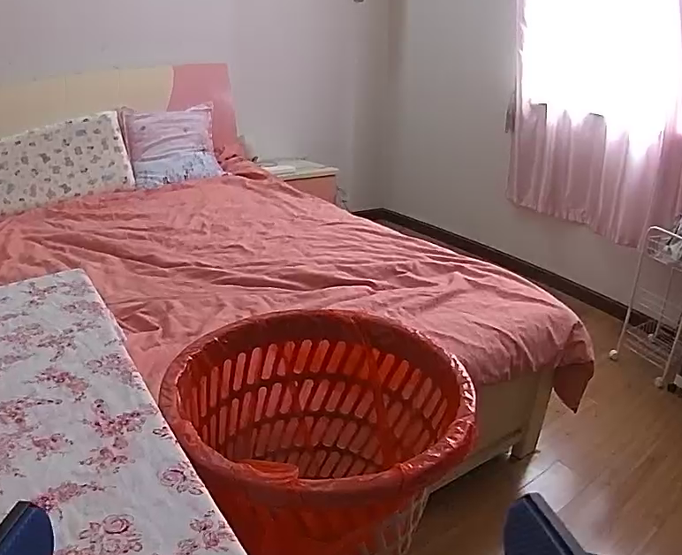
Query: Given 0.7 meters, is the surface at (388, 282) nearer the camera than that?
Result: no
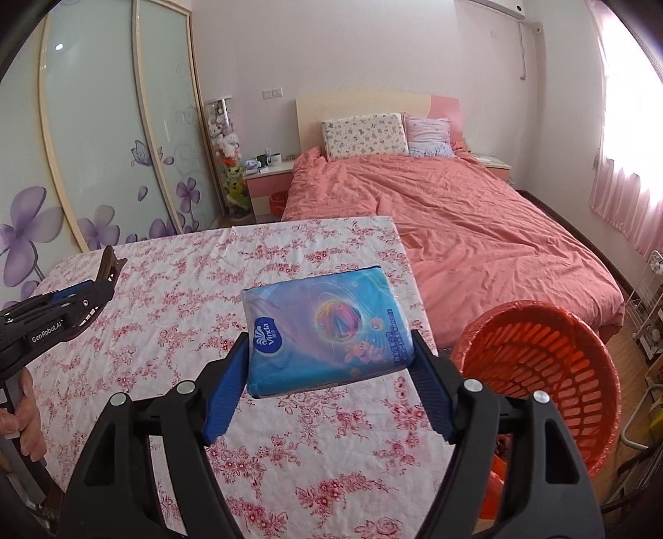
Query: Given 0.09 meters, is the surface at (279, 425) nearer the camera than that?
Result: no
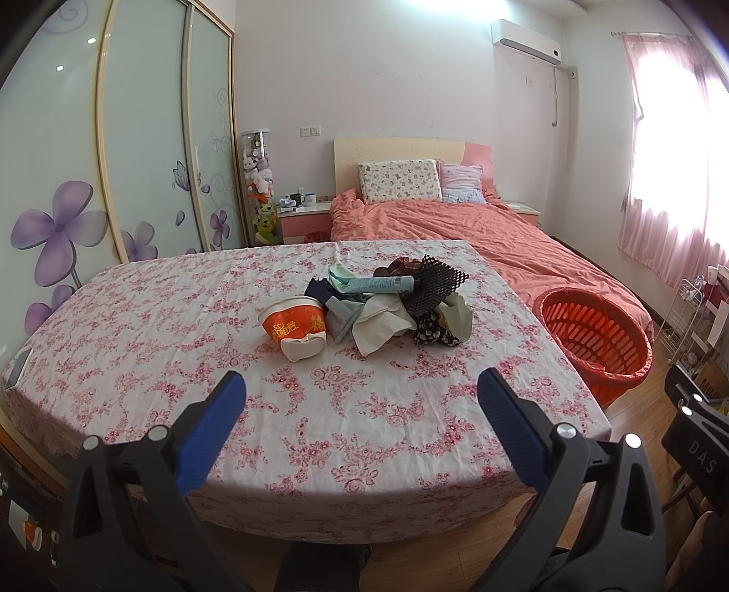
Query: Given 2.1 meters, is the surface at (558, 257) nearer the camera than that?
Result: yes
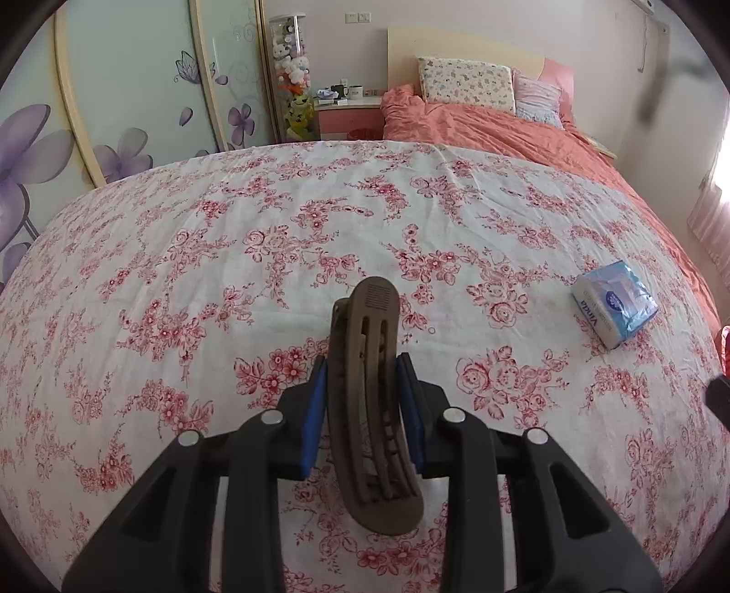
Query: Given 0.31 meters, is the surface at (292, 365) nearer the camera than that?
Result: yes
